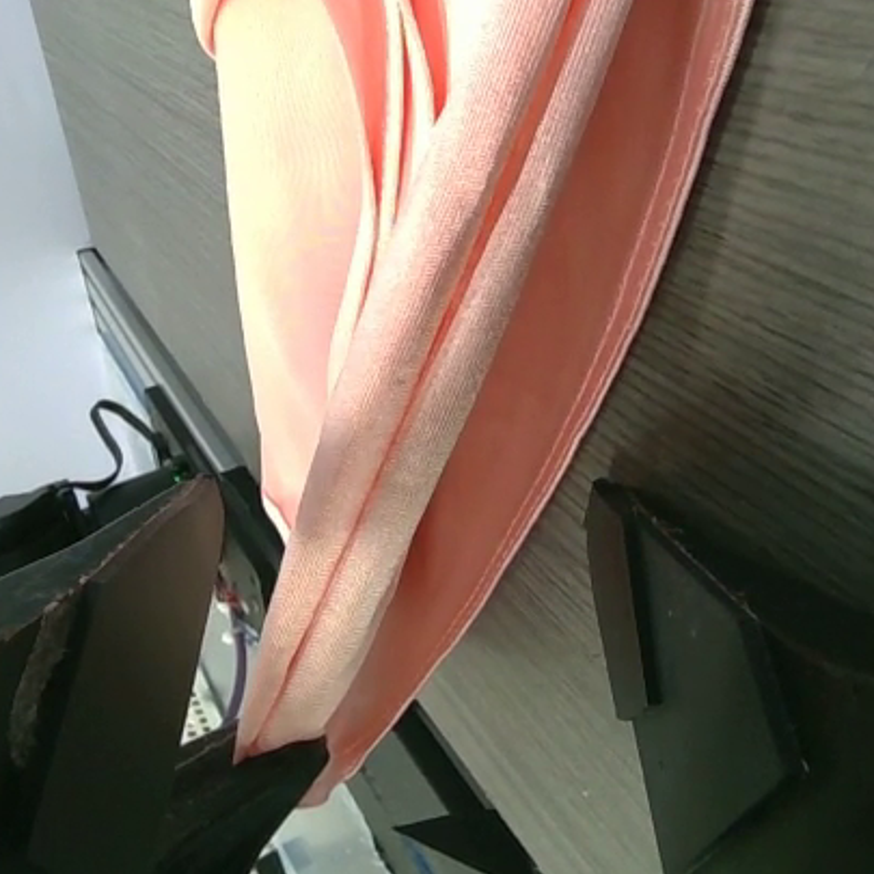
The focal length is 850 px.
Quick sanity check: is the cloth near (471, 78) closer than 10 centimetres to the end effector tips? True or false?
True.
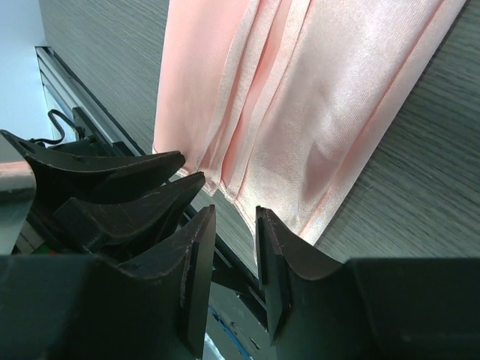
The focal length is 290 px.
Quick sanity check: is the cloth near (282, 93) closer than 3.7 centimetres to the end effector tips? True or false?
False.
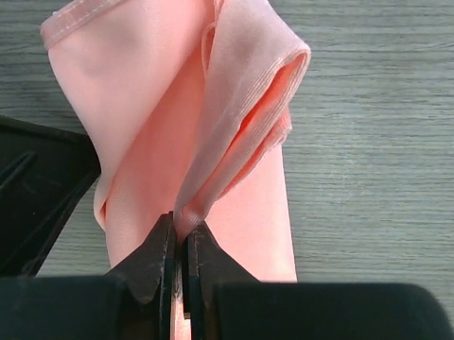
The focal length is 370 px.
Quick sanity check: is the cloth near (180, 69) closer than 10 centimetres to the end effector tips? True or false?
True.
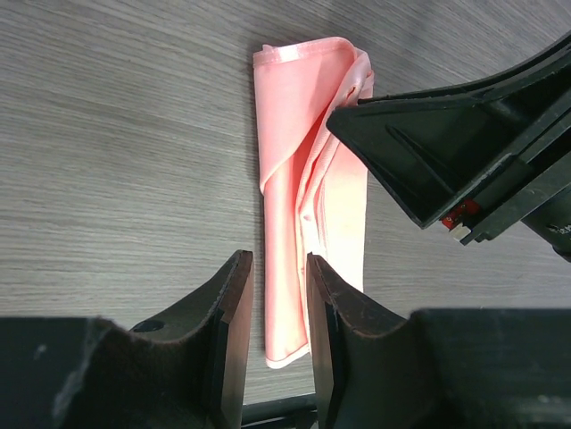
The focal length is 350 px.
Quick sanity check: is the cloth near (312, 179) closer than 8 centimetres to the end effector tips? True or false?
False.
